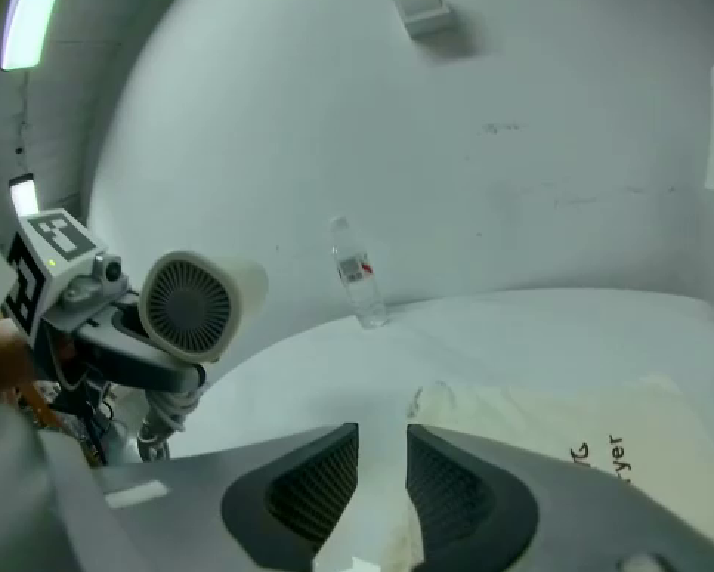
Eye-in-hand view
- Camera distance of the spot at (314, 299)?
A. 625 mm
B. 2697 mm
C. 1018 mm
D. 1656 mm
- A. 625 mm
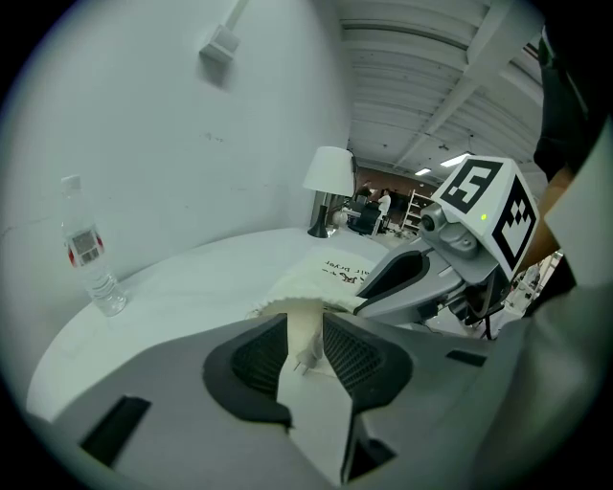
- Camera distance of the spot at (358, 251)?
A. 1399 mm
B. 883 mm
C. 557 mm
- C. 557 mm
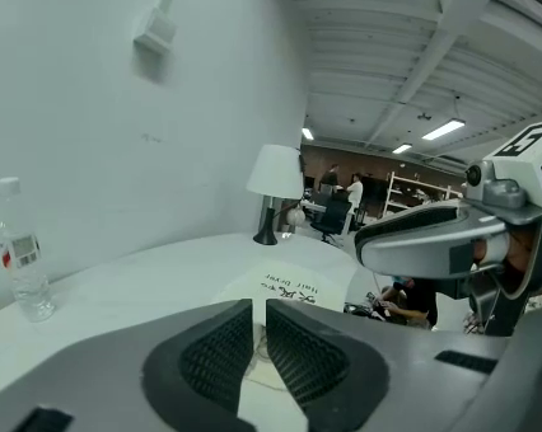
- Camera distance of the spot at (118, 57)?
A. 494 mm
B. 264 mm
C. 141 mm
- B. 264 mm
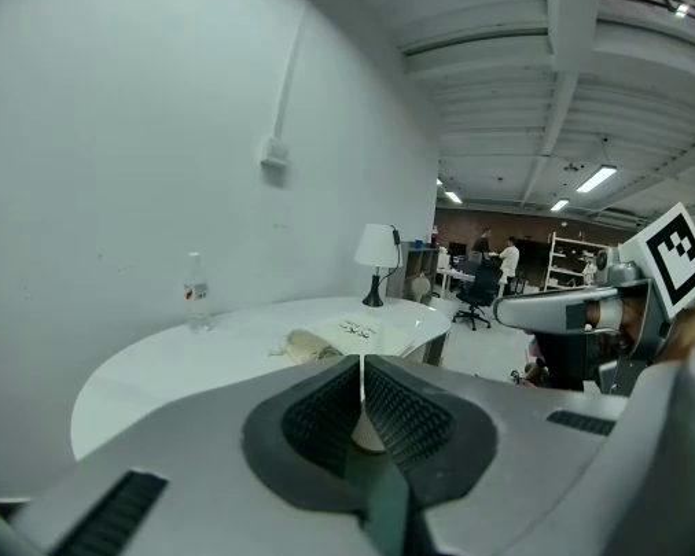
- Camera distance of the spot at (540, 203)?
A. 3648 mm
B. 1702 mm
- A. 3648 mm
